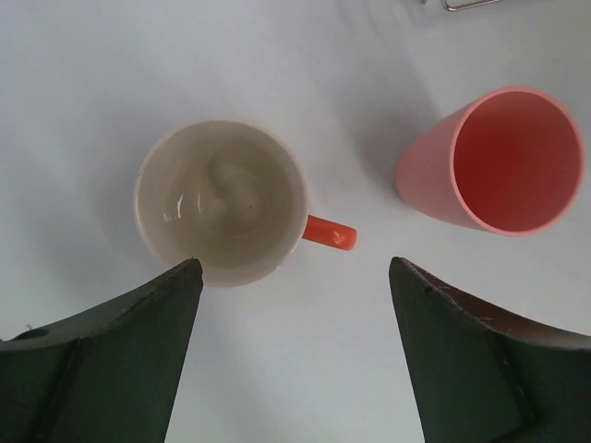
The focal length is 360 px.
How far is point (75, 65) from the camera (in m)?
0.249
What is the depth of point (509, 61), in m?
0.293
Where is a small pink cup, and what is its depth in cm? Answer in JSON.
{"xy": [503, 162], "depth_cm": 24.1}
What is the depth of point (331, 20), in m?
0.272
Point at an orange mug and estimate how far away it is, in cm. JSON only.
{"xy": [220, 201], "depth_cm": 26.6}
